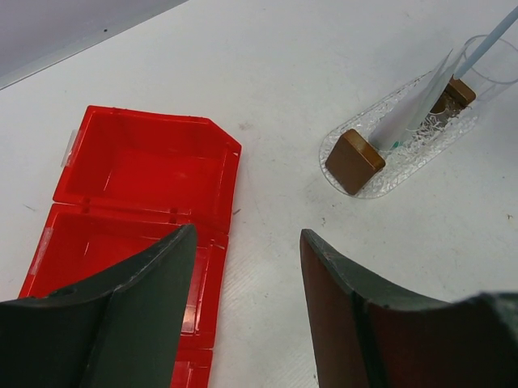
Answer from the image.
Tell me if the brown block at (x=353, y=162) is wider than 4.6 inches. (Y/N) N
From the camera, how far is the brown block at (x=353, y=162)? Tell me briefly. Approximately 14.8 inches.
